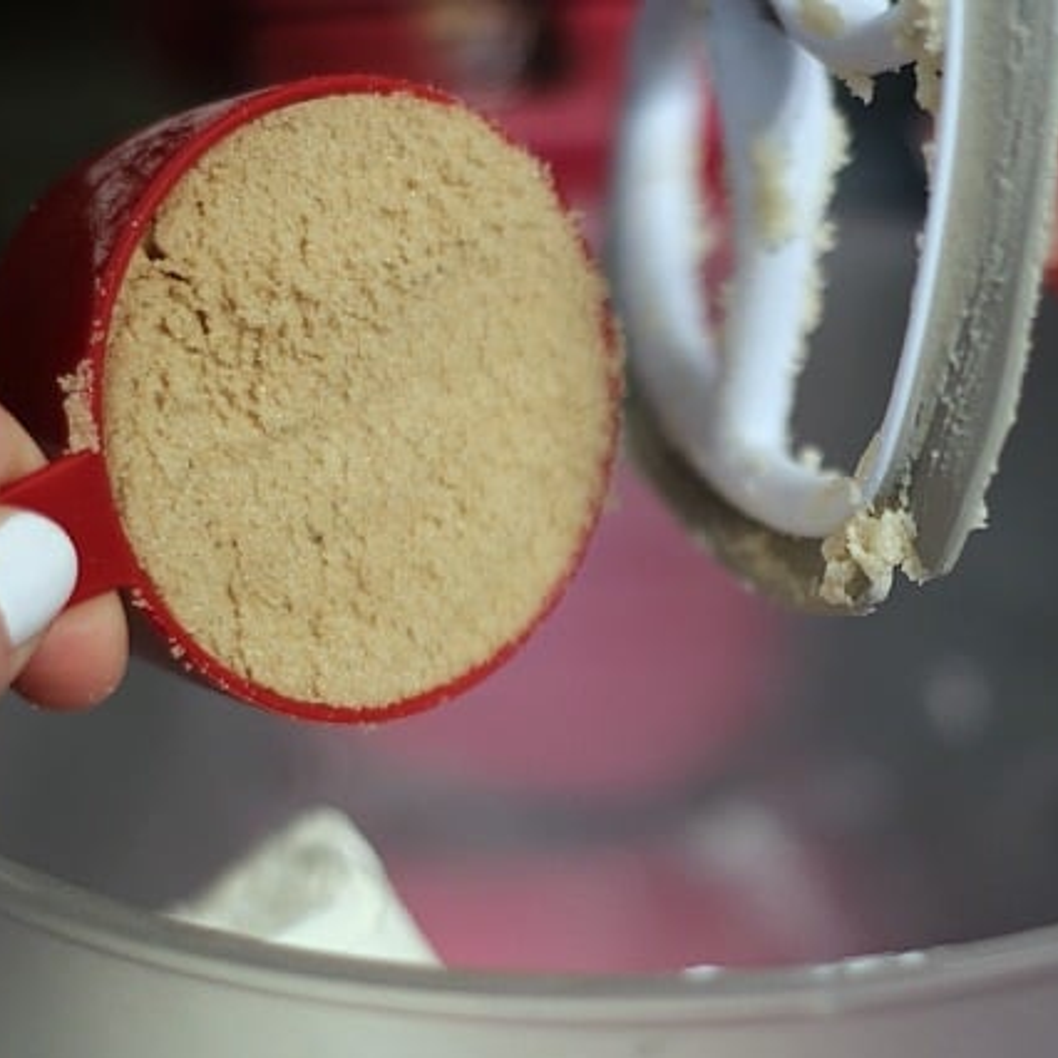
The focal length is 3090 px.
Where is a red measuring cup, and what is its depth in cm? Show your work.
Pixel: (70, 368)
Edges: (85, 165), (214, 686)
Apparent span = sqrt((214 - 85)**2 + (686 - 165)**2) = 537 px
Actual span ~ 6.2 cm
Distance = focal length * actual span / apparent span = 3090 * 6.2 / 537 = 35.7 cm
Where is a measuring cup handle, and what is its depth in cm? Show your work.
Pixel: (78, 517)
Edges: (45, 465), (120, 587)
Apparent span = sqrt((120 - 45)**2 + (587 - 465)**2) = 143 px
Actual span ~ 1.6 cm
Distance = focal length * actual span / apparent span = 3090 * 1.6 / 143 = 34.6 cm
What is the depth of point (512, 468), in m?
0.392
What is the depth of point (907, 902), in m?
0.500
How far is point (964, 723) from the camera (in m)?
0.521
